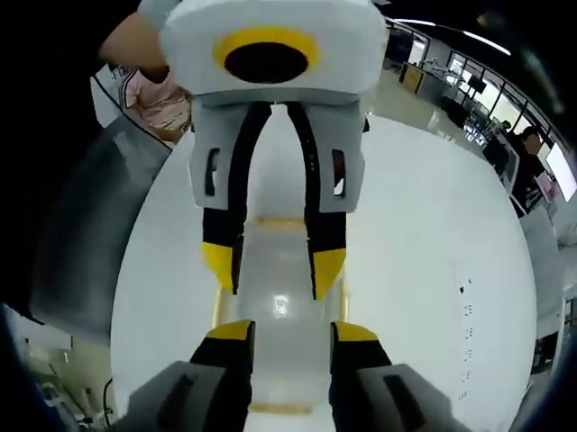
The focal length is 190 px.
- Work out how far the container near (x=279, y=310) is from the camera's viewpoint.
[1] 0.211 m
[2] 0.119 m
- 1
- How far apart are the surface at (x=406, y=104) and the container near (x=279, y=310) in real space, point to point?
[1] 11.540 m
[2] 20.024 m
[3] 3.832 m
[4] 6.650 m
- 3
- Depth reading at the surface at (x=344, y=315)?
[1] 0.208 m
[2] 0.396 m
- 1
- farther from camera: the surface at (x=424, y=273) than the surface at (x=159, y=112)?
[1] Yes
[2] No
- 2
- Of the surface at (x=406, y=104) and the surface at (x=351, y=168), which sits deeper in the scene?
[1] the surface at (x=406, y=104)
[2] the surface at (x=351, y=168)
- 1
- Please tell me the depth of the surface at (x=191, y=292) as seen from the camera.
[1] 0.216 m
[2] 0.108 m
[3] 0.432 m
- 1
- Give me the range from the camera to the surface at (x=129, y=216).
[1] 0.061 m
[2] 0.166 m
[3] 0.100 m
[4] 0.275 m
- 4
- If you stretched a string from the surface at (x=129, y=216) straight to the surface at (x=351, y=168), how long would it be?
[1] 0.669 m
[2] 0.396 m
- 2
